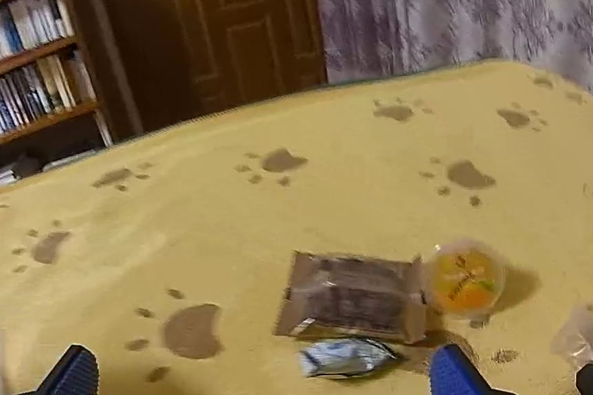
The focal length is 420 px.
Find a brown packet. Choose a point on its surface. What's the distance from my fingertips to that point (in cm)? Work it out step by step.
Where the fingertips would meet: pixel (259, 342), depth: about 13.1 cm
Brown packet: pixel (334, 295), depth: about 22.8 cm
Ahead = object depth - fingertip depth = 22.8 - 13.1 = 9.7 cm
Right of the fingertips: about 4.1 cm
Down from the fingertips: about 0.0 cm
Straight-line distance = sqrt(ahead^2 + right^2 + down^2) = sqrt(9.7^2 + 4.1^2 + 0.0^2) = 10.5 cm
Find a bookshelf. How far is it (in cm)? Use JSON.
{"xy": [7, 72], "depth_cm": 131.2}
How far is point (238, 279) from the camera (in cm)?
27.6
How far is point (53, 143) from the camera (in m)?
1.610
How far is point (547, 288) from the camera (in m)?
0.215
